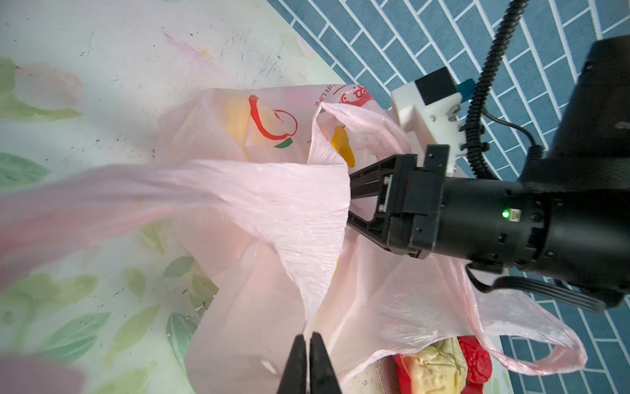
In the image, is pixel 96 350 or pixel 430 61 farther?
pixel 430 61

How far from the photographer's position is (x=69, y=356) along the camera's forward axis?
149mm

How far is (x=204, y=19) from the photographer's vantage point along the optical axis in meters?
0.327

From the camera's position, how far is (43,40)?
0.198 m

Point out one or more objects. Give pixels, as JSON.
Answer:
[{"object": "plastic bag", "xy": [273, 211]}]

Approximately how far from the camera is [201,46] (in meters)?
0.306

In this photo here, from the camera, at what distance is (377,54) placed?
51.7 cm

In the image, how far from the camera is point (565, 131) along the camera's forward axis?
10.8 centimetres

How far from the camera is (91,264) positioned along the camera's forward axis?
170 millimetres

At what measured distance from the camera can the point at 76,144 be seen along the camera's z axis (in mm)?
188

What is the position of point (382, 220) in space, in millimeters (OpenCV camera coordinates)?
(53, 3, 153)

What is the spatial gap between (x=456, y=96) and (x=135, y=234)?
28.0 cm

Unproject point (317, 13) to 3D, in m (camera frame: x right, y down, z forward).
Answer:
(0.023, -0.407, 0.477)

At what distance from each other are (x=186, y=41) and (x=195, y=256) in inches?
10.63

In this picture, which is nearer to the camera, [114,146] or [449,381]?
[114,146]

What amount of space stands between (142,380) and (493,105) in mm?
821

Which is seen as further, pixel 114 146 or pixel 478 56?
pixel 478 56

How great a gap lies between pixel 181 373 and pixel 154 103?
0.250 metres
